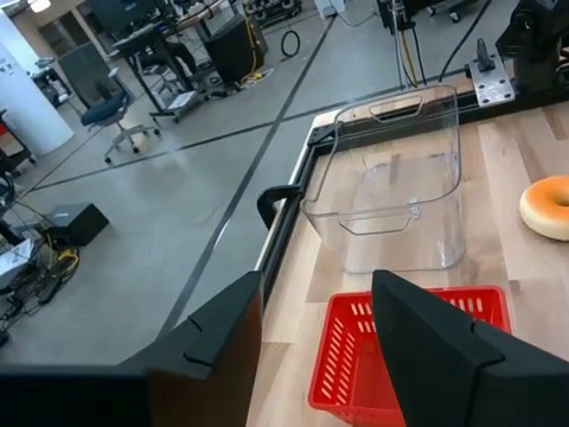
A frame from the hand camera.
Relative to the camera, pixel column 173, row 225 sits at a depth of 100 in.
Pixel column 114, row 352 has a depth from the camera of 71 in.
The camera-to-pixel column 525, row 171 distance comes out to 19 in.
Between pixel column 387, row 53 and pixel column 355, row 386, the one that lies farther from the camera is pixel column 387, row 53.
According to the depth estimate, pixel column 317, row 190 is 19 in from the camera.
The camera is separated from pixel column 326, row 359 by 13 in.
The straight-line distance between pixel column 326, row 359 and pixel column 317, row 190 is 8 in.
